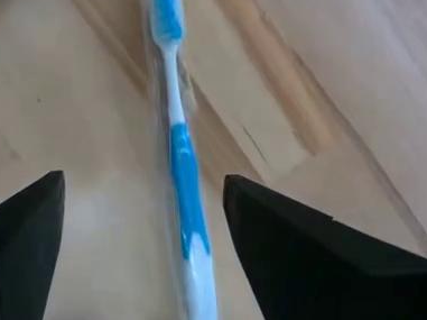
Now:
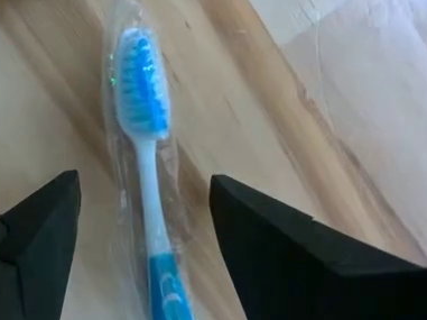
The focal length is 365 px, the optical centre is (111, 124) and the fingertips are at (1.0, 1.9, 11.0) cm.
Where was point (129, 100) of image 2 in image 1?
[159, 19]
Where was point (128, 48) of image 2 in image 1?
out of view
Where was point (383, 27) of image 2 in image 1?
out of view
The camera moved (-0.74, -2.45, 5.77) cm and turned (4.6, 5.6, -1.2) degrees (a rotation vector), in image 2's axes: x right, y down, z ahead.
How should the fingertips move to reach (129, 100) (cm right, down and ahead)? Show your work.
In image 1: (159, 19)
Lens distortion: small
Without the rotation = (159, 19) rotated by (-4.6, -5.6, 1.2) degrees = (124, 51)
Parallax in y = 51 - 100 = -49 px
Pixels from centre = 51 - 124 = -73 px
Depth = (focal length × move down - pixels from centre × move ahead) / parallax = (365 × (-2.45) - (-73) × 5.77) / (-49) = (-894.25 - (-421.21)) / (-49) = -473.04 / (-49) = 9.7 cm
Right of the camera = (x - centre x) × depth / focal length = (129 - 111) × 9.7 / 365 = 0.5 cm
Down from the camera = (y - centre y) × depth / focal length = (100 - 124) × 9.7 / 365 = -0.6 cm
Offset = (right, down, depth) - fingertips = (0.5, -0.6, 9.7) - (1.0, 1.9, 11.0) = (-0.5, -2.5, -1.3) cm
Between the fingers? no
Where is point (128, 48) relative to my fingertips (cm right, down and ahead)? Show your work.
In image 1: out of view, so can't triangulate
Depth ≈ 10.5 cm
Right of the camera = (x - centre x) × depth / focal length = (128 - 111) × 10.5 / 365 = 0.5 cm
Down from the camera = (y - centre y) × depth / focal length = (48 - 124) × 10.5 / 365 = -2.2 cm
Offset = (right, down, depth) - fingertips = (0.5, -2.2, 10.5) - (1.0, 1.9, 11.0) = (-0.5, -4.1, -0.5) cm
Between the fingers? no
